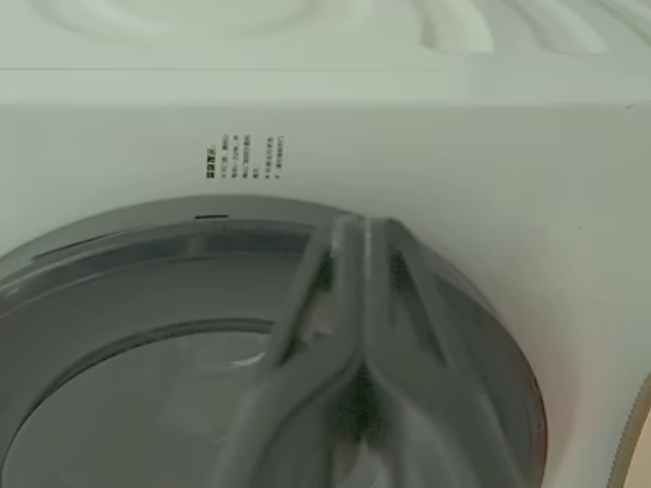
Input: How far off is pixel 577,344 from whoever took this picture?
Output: 44 centimeters
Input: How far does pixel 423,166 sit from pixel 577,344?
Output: 15 centimeters
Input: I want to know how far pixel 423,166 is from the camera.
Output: 36 centimeters
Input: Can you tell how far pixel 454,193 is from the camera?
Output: 37 centimeters
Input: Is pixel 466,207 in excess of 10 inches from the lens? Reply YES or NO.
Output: YES
